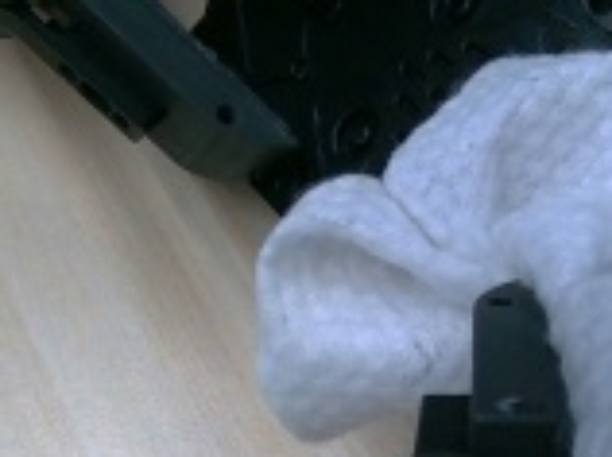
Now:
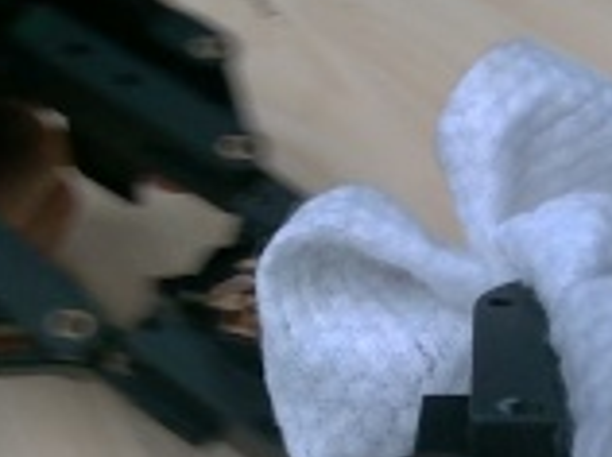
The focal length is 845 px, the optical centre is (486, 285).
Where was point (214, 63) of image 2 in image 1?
moved
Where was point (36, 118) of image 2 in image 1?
out of view
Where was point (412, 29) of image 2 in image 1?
out of view
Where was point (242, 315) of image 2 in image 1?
moved
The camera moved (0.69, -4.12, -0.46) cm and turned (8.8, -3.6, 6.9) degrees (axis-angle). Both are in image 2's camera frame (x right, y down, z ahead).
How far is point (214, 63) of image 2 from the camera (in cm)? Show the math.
Match in image 1: it moved, so can't triangulate
Depth ≈ 16.2 cm
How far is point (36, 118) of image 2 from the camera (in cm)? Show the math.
Match in image 1: out of view, so can't triangulate
Depth ≈ 18.1 cm
